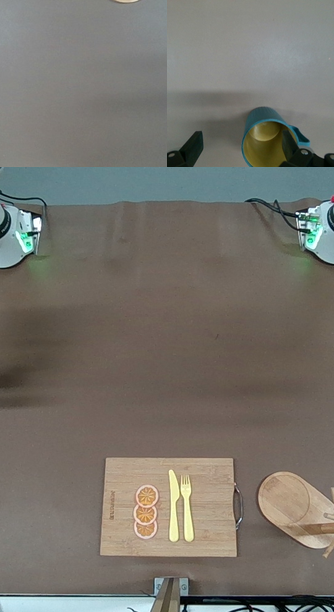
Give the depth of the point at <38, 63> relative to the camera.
59.6 centimeters

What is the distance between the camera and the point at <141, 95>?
63.0 centimeters

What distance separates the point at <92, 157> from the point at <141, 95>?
18.7 centimeters

